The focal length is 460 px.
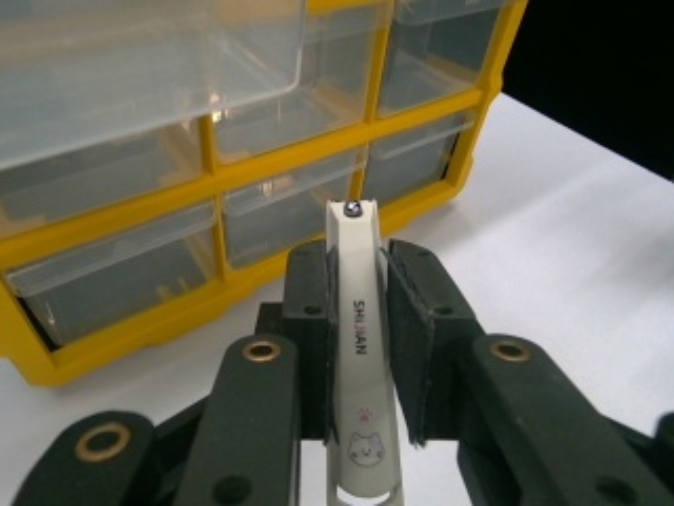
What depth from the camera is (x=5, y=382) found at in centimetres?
28.5

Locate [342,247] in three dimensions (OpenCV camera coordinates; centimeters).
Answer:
(0.1, -0.1, 9.3)

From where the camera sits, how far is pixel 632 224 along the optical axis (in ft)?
1.57

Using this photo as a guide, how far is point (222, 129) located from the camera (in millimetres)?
256

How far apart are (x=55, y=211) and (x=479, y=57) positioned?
31.6 centimetres

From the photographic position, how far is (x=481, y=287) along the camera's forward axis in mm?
394

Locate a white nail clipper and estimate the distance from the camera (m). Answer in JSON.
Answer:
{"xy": [359, 348], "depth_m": 0.085}

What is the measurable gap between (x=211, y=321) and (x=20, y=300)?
0.13 metres

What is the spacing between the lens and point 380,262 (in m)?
0.10

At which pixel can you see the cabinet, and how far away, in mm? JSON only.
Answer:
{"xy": [180, 201], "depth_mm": 256}

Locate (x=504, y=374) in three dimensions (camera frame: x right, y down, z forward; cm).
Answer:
(2.4, 1.7, 6.6)

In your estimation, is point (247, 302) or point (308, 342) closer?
point (308, 342)

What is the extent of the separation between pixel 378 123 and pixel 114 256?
19.7cm

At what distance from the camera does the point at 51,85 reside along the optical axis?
0.361 ft

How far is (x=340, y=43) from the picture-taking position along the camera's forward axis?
0.887 feet

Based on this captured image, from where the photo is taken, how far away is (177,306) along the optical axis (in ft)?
1.03

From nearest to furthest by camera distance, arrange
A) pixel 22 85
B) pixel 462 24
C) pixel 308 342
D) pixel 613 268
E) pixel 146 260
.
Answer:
pixel 308 342, pixel 22 85, pixel 146 260, pixel 462 24, pixel 613 268

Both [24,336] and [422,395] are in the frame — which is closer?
[422,395]

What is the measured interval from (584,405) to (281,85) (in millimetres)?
125
